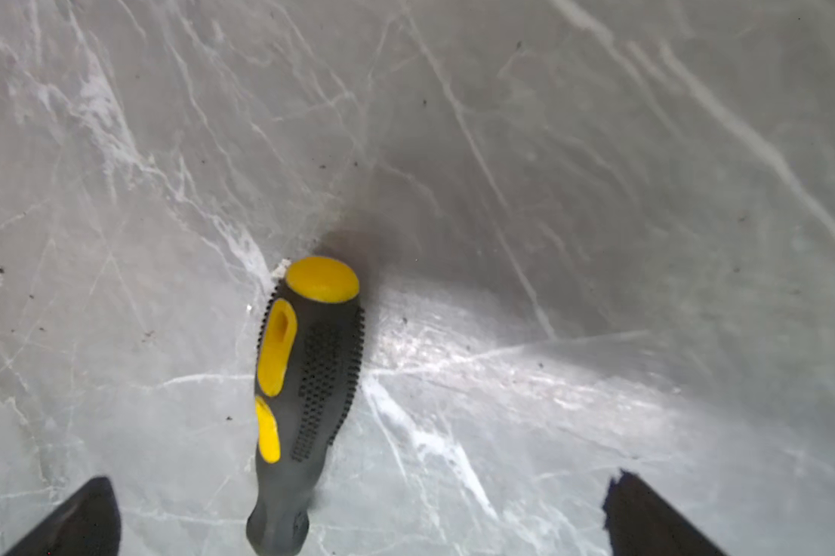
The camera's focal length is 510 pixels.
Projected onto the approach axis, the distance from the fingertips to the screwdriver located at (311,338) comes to 2.9 cm.
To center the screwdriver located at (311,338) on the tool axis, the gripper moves 1.0 cm to the left and 1.2 cm up.
